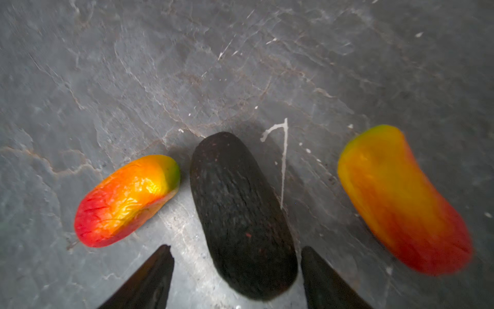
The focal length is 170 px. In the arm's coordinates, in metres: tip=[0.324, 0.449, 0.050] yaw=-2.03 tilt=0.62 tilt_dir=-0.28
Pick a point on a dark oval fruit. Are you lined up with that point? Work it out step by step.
Dark oval fruit: pixel (240, 208)
Spot straight below the gripper: (242, 253)
Gap right in the picture ≈ 0.001 m
Gap up in the picture ≈ 0.024 m
Picture right, in the arm's axes = (cos(yaw), sin(yaw)) = (cos(-2.03), sin(-2.03)) = (-0.443, -0.896)
Picture up, in the arm's axes = (-sin(yaw), cos(yaw)) = (0.896, -0.443)
Move = gap right × picture right + gap up × picture up = 0.001 × (-0.443, -0.896) + 0.024 × (0.896, -0.443) = (0.021, -0.012) m
Goal = tip + move = (0.324, 0.449) + (0.021, -0.012) = (0.345, 0.437) m
Length of the move = √(0.021² + (-0.012)²) = 0.024 m
Lined up (within 0.02 m)? 0.024 ≥ 0.02, so no
